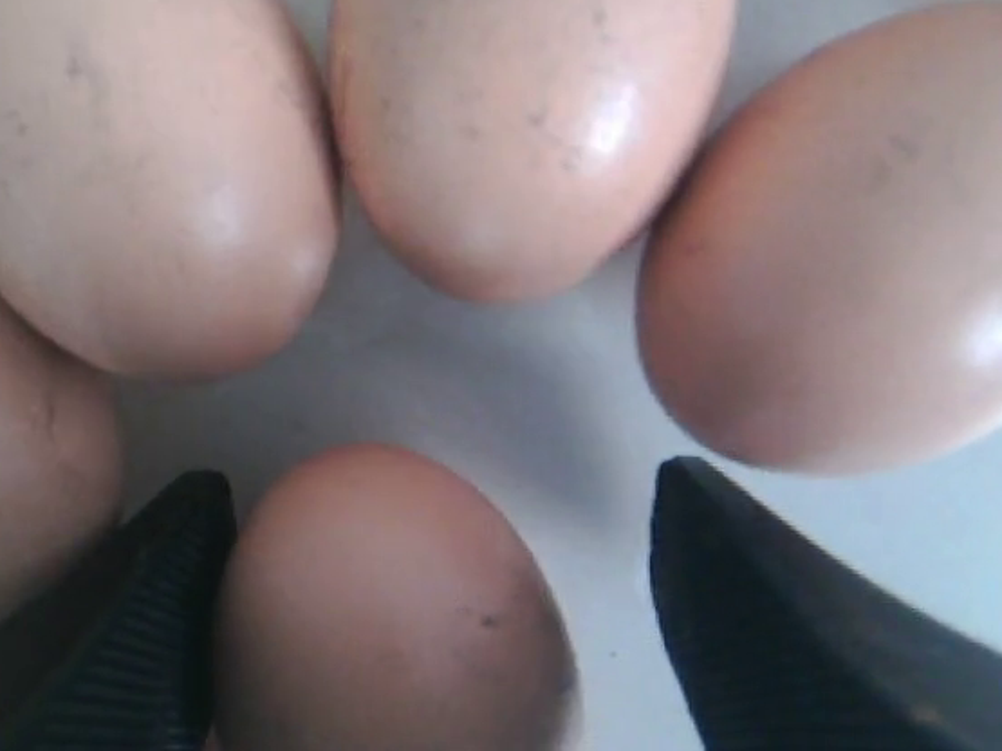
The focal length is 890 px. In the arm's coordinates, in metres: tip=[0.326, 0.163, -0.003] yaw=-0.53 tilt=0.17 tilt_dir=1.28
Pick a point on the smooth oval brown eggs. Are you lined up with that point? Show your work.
Smooth oval brown eggs: pixel (390, 609)
Spot straight below the gripper: (444, 532)
Error right in the picture: about -0.005 m
Error up in the picture: about 0.009 m (measured in the arm's xy plane; from this camera angle, the point appears below the landing spot)
Picture right, in the arm's axes = (cos(yaw), sin(yaw)) = (cos(-0.53), sin(-0.53)) = (0.863, -0.506)
Picture up, in the arm's axes = (-sin(yaw), cos(yaw)) = (0.506, 0.863)
Move = error right * picture right + error up * picture up = -0.005 * (0.863, -0.506) + 0.009 * (0.506, 0.863) = (0.000, 0.010) m
Target = tip + move = (0.326, 0.163) + (0.000, 0.010) = (0.326, 0.173) m
Distance to move = sqrt(0.000^2 + 0.010^2) = 0.010 m
Lined up (within 0.02 m)? 0.010 < 0.02, so yes
